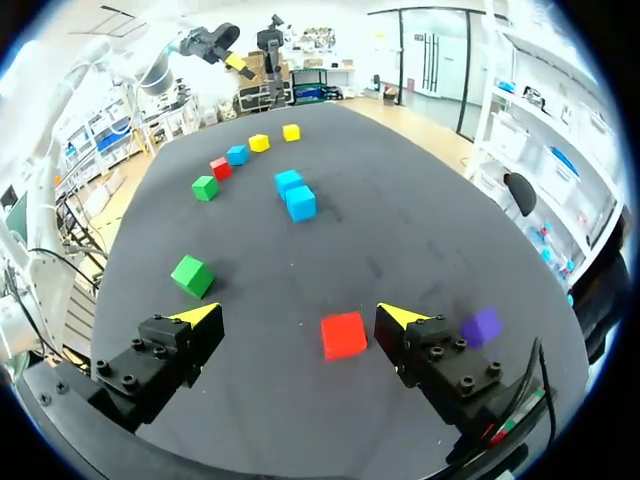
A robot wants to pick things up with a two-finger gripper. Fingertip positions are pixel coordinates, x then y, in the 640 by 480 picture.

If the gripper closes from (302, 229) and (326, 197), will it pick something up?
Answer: No

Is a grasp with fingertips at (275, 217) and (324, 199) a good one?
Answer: Yes

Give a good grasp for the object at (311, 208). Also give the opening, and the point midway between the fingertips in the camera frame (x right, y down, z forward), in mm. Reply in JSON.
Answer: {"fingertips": [[281, 213], [319, 202]], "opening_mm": 53, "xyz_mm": [-8, -33, 273]}

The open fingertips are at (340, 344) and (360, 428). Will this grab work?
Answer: No

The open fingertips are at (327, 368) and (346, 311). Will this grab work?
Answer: Yes

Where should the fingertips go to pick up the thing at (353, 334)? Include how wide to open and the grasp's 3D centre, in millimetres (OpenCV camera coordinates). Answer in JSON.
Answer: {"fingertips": [[309, 345], [372, 333]], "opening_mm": 53, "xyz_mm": [28, 88, 157]}

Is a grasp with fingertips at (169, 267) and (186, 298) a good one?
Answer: No

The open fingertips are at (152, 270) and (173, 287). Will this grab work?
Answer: No

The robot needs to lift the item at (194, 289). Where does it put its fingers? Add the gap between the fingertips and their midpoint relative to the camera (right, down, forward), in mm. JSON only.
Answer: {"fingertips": [[188, 312], [199, 255]], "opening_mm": 75, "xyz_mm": [-124, 53, 204]}

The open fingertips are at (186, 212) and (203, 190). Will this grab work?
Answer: No

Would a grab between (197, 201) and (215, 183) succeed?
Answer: Yes

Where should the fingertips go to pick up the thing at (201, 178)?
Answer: [[194, 200], [219, 183]]

